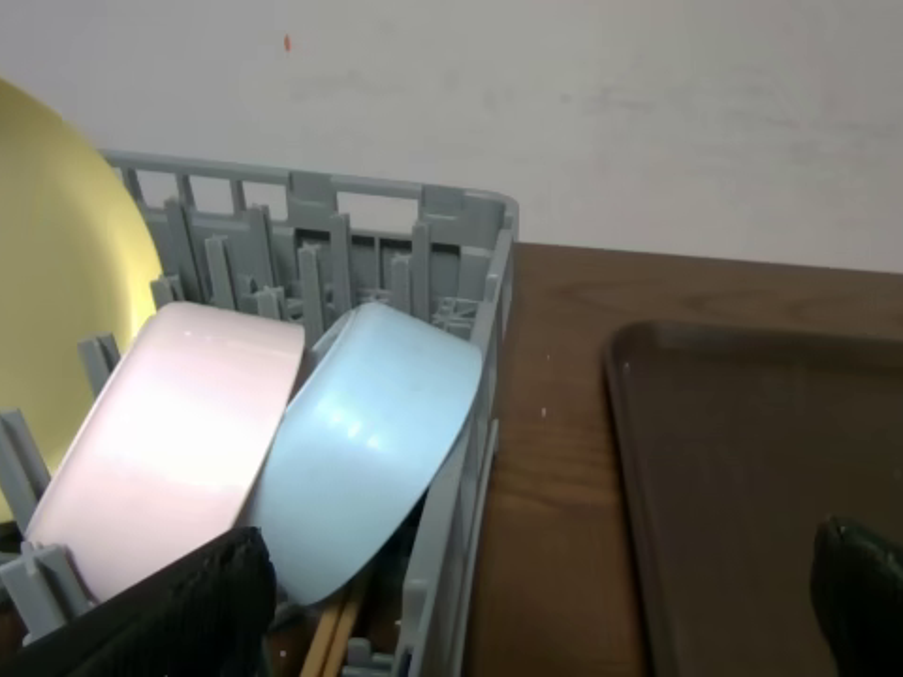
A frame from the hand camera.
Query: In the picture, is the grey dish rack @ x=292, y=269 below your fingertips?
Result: No
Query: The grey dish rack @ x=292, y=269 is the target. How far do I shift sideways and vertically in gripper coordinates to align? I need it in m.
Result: Left by 0.180 m and down by 0.081 m
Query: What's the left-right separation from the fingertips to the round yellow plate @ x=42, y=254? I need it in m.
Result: Left by 0.233 m
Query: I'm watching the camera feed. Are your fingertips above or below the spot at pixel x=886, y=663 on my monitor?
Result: Above
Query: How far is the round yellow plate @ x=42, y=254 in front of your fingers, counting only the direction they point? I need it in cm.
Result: About 20.4 cm
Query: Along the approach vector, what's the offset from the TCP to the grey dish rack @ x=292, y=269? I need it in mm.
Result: About 360 mm
